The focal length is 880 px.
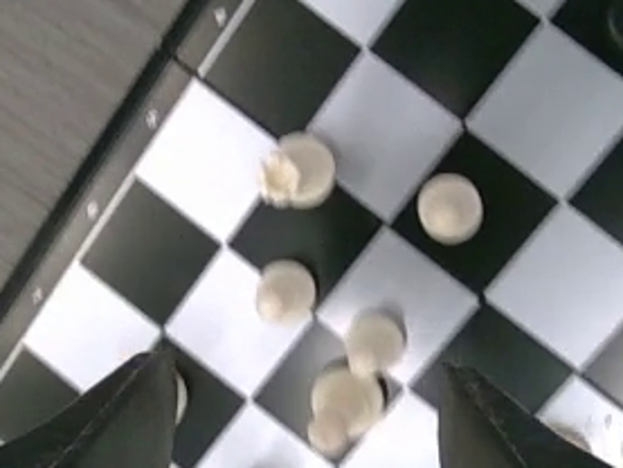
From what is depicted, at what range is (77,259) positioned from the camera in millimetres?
250

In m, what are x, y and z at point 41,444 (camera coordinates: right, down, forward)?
(-0.032, 0.025, 0.103)

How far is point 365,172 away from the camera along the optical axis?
22.9 centimetres

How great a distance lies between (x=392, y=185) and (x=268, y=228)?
35mm

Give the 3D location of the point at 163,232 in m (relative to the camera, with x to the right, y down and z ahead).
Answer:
(-0.041, 0.000, 0.243)

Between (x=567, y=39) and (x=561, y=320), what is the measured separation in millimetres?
70

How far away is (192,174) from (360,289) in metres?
0.055

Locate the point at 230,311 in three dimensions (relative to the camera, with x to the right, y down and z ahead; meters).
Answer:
(-0.022, 0.022, 0.243)

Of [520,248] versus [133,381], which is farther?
[520,248]

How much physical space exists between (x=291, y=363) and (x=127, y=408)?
0.419 feet

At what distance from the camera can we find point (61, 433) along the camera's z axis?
0.348 ft

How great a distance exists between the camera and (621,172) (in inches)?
8.50

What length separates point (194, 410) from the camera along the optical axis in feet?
0.819

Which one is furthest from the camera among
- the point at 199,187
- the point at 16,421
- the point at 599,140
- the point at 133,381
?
the point at 16,421

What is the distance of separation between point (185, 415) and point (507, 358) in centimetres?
9.2

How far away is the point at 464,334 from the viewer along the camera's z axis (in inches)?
9.06

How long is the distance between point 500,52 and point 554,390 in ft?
0.287

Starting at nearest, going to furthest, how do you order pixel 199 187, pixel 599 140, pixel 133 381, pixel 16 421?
pixel 133 381, pixel 599 140, pixel 199 187, pixel 16 421

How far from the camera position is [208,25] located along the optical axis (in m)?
0.232

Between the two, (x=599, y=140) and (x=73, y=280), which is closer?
(x=599, y=140)

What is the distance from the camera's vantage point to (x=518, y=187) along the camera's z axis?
0.727 feet

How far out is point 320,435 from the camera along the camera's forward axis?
0.737 feet

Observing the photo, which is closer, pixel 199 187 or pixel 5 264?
pixel 199 187
